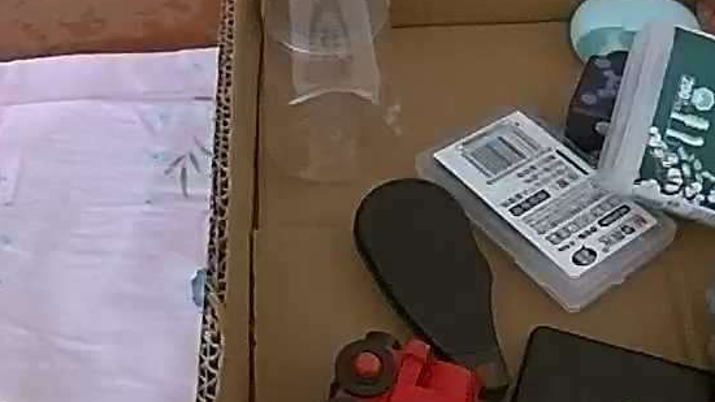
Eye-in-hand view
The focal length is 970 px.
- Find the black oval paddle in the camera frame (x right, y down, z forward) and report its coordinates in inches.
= (1.6, 1.0, 13.0)
